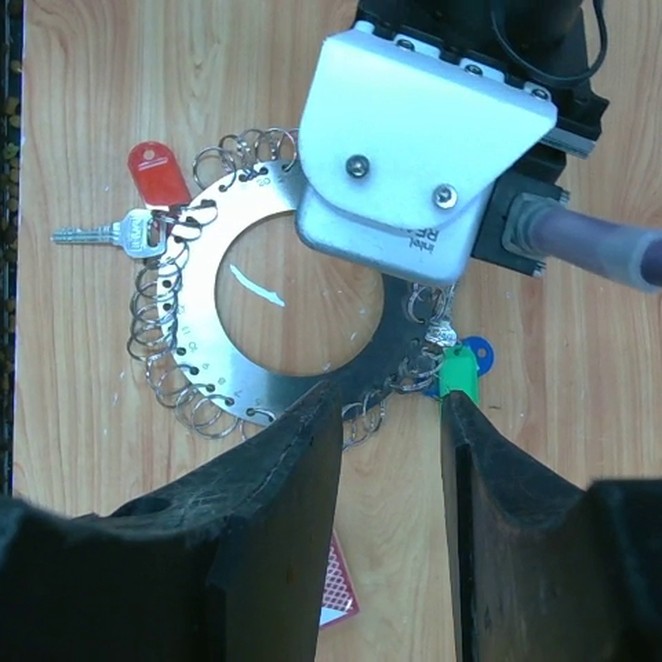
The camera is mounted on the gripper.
Is the strip of image to the left of the red tag located at (153, 164) wider than the strip to its right?
Answer: no
Counting items across the picture from one side, which side, right or left, should you count from for the green tag located at (457, 371) to be counted after the red tag located at (153, 164)?
Answer: left
With columns numbered from the left edge, is the column shift that would bring the green tag located at (457, 371) to the centre positive or negative?
Answer: negative
Rotating the picture 90 degrees counterclockwise, which would sit farther right, the red tag located at (153, 164) or the green tag located at (457, 371)?
Answer: the green tag
